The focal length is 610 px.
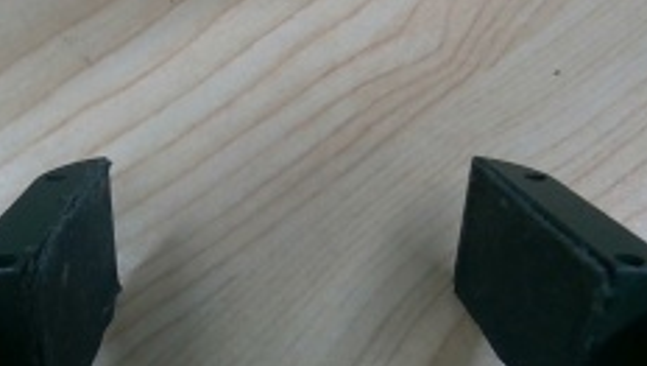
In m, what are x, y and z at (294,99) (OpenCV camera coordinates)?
(-0.006, -0.017, 0.127)

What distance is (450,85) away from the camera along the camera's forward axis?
0.13 metres

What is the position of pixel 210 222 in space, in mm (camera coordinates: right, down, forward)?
(-21, 7, 113)

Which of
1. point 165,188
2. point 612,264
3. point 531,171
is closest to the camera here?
point 612,264

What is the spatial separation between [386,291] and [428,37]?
0.06 m

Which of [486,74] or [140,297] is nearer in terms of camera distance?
[140,297]

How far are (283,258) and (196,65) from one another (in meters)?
0.05

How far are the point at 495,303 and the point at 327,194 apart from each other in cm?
3.9

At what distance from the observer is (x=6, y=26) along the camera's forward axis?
130mm

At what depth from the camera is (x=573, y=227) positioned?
0.07m

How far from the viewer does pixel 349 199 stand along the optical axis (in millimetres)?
117

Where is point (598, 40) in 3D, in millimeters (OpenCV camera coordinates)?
(58, -30, 140)

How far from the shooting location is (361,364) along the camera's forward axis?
0.338 ft

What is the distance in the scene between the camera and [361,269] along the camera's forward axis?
0.364ft

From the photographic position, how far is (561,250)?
0.07m

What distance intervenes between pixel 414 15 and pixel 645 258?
8.4cm

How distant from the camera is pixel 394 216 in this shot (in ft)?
0.38

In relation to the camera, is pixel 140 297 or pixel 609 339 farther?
pixel 140 297

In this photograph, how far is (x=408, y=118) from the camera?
12.7cm

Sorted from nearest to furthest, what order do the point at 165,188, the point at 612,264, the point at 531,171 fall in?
the point at 612,264
the point at 531,171
the point at 165,188

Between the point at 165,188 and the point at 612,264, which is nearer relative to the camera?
the point at 612,264

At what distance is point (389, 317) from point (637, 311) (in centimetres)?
4.5
